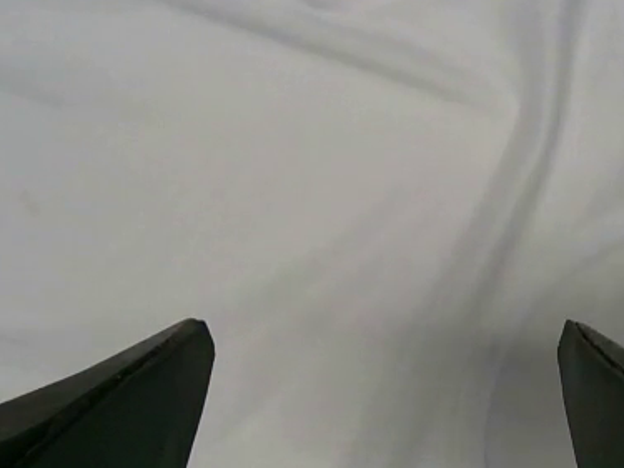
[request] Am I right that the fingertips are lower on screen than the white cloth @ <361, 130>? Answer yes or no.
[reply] Yes.
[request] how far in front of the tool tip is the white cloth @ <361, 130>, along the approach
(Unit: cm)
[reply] 15.1 cm forward.
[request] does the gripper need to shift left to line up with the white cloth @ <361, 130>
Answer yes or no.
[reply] Yes
